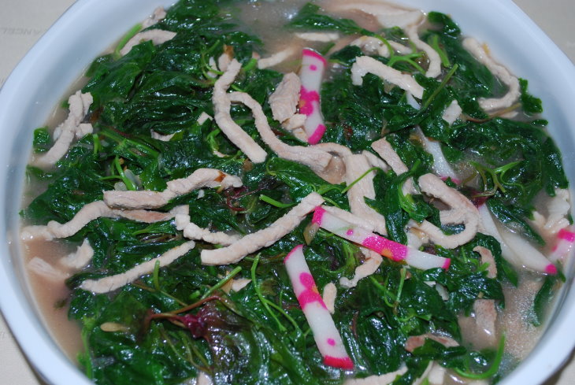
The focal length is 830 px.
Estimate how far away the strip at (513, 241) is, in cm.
37.0
